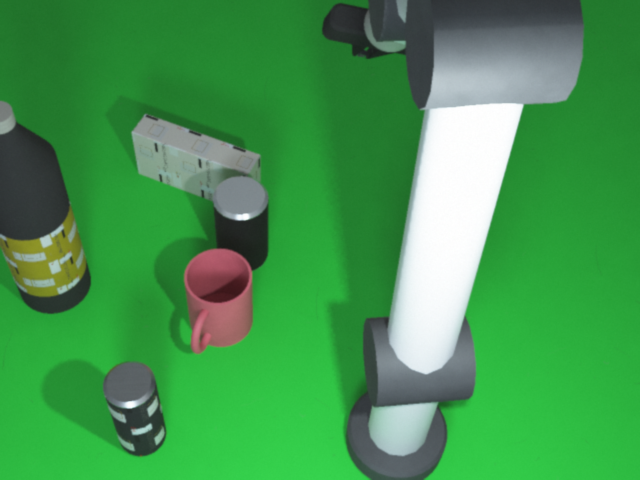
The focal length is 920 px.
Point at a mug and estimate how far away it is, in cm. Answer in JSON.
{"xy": [218, 286], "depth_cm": 114.2}
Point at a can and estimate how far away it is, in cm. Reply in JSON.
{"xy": [135, 407], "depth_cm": 92.7}
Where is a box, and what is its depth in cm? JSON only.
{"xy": [189, 157], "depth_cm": 118.7}
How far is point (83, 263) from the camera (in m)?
1.113
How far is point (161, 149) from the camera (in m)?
1.199
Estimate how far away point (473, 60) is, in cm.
55.7
